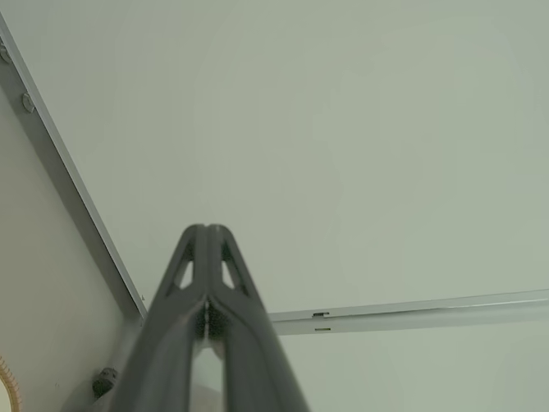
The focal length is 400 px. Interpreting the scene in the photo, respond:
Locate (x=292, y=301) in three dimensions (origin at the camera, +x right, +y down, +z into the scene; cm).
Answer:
(3.8, 20.7, 89.2)

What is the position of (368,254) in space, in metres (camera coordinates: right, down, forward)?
(0.175, 0.092, 0.817)

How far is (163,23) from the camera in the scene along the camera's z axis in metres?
0.575

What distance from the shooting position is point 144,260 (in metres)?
0.832

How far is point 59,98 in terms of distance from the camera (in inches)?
24.85

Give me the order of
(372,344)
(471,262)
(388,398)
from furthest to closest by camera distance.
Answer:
(388,398) → (372,344) → (471,262)

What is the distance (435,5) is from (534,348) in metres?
0.771

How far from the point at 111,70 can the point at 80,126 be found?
12.2 centimetres

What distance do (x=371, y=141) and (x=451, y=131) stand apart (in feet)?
0.375

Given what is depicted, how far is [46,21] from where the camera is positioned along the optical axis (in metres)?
0.564

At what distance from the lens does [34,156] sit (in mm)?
708

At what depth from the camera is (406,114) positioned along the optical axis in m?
0.655

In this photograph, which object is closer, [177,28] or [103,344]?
[177,28]

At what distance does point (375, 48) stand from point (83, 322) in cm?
73.1

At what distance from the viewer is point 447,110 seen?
2.133 ft

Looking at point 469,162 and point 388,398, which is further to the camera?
point 388,398

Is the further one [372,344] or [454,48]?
[372,344]

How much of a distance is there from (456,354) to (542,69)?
0.634 m

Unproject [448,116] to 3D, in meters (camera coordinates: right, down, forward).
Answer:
(0.253, -0.131, 0.656)

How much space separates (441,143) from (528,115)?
11.6cm

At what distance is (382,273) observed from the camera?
33.23 inches

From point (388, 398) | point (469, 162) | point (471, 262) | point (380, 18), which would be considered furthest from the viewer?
point (388, 398)

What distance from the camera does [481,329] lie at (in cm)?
93.4
